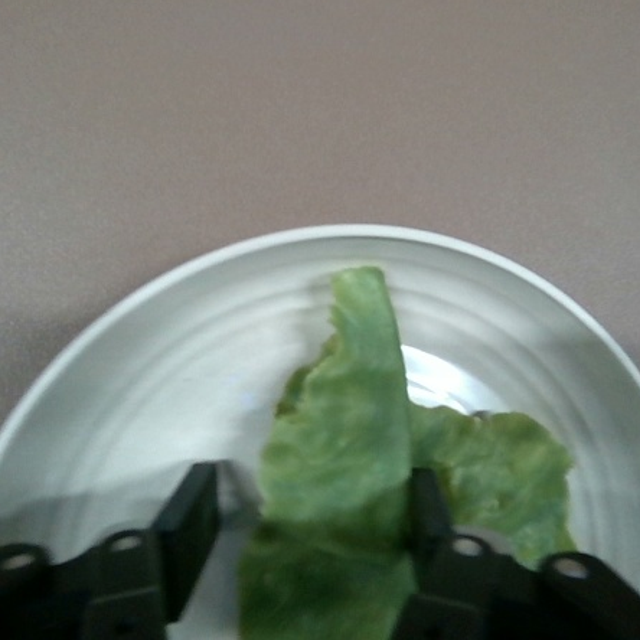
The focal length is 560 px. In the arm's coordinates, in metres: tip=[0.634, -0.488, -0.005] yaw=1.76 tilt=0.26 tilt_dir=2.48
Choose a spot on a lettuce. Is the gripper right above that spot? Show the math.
Lettuce: at (346, 440)
Where the gripper would land: (313, 511)
Offset right in the picture ≈ 0.006 m
Offset up in the picture ≈ 0.025 m
Picture right, in the arm's axes = (cos(yaw), sin(yaw)) = (cos(1.76), sin(1.76)) = (-0.188, 0.982)
Picture up, in the arm's axes = (-sin(yaw), cos(yaw)) = (-0.982, -0.188)
Move = offset right × picture right + offset up × picture up = 0.006 × (-0.188, 0.982) + 0.025 × (-0.982, -0.188) = (-0.026, 0.001) m
Target = tip + move = (0.634, -0.488) + (-0.026, 0.001) = (0.608, -0.487) m
Distance to move = √((-0.026)² + 0.001²) = 0.026 m
Lined up (within 0.02 m)? 0.026 ≥ 0.02, so no
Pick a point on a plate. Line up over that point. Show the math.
Plate: at (144, 381)
Where the gripper would land: (313, 511)
Offset right in the picture ≈ -0.046 m
Offset up in the picture ≈ 0.040 m
Picture right, in the arm's axes = (cos(yaw), sin(yaw)) = (cos(1.76), sin(1.76)) = (-0.188, 0.982)
Picture up, in the arm's axes = (-sin(yaw), cos(yaw)) = (-0.982, -0.188)
Move = offset right × picture right + offset up × picture up = -0.046 × (-0.188, 0.982) + 0.040 × (-0.982, -0.188) = (-0.031, -0.053) m
Target = tip + move = (0.634, -0.488) + (-0.031, -0.053) = (0.603, -0.541) m
Distance to move = √((-0.031)² + (-0.053)²) = 0.061 m
Lined up before moving (within 0.02 m)? 0.061 ≥ 0.02, so no
